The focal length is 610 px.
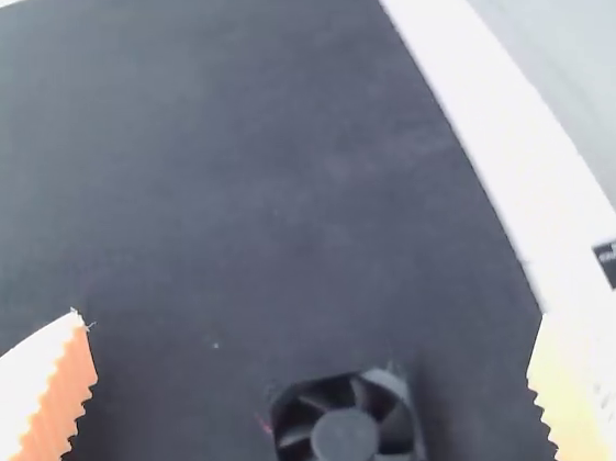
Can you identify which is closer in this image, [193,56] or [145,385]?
[145,385]

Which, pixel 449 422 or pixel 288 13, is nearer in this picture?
pixel 449 422

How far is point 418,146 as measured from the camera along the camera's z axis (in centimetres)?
55.1

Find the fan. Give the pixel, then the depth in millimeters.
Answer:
(349,436), 362 millimeters

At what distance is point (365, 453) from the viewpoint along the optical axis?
354 millimetres

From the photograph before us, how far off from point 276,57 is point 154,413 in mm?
405

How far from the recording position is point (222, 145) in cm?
56.1

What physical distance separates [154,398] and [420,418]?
0.190 meters

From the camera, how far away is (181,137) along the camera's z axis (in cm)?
56.8

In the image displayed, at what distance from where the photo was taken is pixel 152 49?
2.178 feet

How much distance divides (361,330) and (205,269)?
13.3 cm

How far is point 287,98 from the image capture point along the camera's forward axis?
59.7 centimetres

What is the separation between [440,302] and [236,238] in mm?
172

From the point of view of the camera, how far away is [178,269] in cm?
47.8

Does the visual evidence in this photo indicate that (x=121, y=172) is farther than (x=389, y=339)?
Yes

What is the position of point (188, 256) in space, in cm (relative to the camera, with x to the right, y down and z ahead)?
(-9.7, 2.1, 48.5)

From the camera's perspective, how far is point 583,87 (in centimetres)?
62.2

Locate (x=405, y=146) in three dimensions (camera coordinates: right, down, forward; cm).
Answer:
(9.0, -7.8, 55.2)
